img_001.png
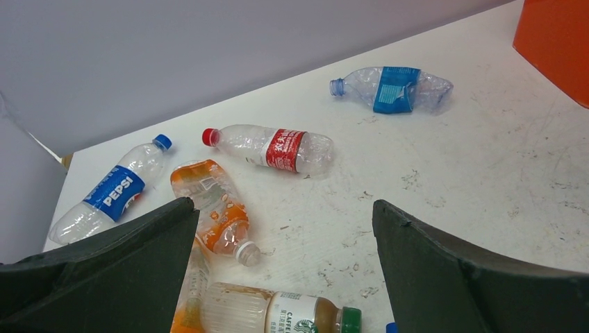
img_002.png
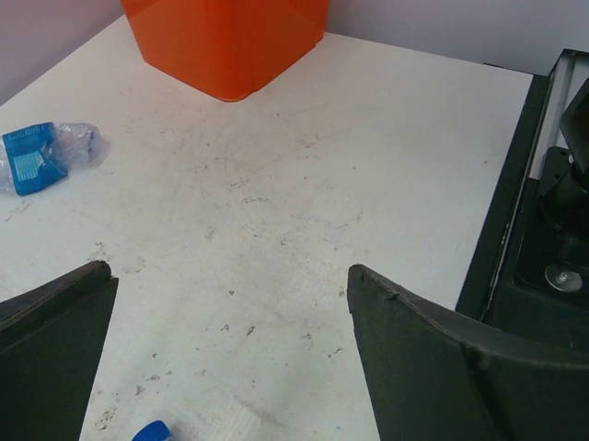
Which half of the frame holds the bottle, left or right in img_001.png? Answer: Left
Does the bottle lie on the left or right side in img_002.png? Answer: Left
